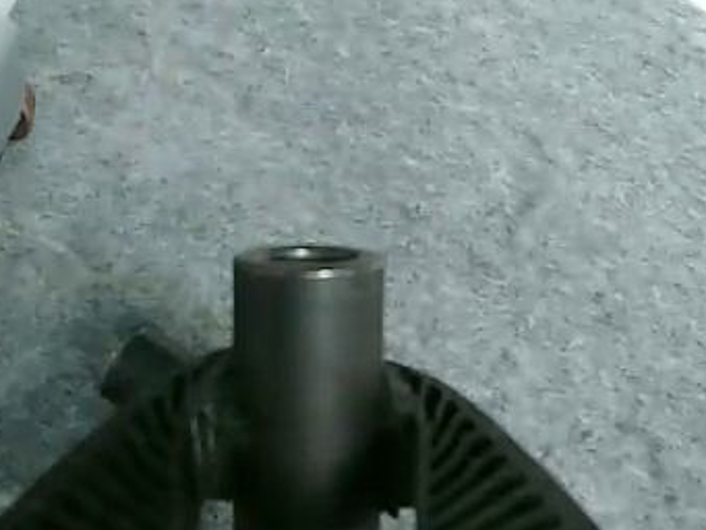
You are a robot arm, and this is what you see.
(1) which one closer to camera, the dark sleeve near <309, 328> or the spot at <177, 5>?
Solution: The dark sleeve near <309, 328> is in front.
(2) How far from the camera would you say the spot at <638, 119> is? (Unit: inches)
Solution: I'd say 13.4 in.
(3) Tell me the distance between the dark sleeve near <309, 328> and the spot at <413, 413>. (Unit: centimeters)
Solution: ~1.7 cm
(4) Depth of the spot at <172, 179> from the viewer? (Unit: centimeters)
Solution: Close to 25.0 cm.
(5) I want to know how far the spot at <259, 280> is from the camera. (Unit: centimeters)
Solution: Its depth is about 10.2 cm.
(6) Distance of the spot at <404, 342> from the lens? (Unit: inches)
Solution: I'd say 9.4 in.
